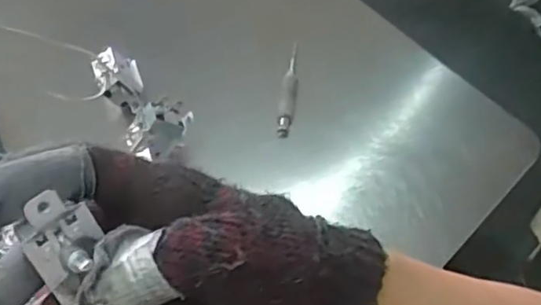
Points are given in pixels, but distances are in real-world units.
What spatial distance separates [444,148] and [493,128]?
1.99 inches

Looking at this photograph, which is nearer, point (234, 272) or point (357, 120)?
point (234, 272)

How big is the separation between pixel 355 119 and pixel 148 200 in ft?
1.266

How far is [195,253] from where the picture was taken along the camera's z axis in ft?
0.784

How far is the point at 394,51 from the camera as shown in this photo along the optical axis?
0.610 m

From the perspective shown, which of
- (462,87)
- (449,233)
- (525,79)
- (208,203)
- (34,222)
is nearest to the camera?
(34,222)

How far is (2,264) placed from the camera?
26.5 centimetres

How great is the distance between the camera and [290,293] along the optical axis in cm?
25.2

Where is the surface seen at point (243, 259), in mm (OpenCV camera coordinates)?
(-11, 41, 240)

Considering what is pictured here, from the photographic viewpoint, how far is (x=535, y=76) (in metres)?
0.912

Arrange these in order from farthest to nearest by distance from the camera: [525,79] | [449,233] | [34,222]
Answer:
[525,79] > [449,233] > [34,222]

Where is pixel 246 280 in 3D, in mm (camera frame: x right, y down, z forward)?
(-10, 50, 244)

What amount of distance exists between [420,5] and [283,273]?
2.801 ft

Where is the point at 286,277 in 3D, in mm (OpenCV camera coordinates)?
(6, 50, 251)

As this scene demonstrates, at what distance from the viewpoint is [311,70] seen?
0.630 metres

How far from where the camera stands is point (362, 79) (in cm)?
61.8

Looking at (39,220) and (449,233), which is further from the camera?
(449,233)

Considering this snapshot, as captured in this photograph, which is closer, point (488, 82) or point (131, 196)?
point (131, 196)

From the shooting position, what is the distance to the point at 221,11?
62.1cm

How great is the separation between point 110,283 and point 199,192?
0.170ft

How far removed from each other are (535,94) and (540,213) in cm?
17.4

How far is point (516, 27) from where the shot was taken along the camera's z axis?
945mm

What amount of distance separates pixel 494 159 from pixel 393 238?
0.118 m
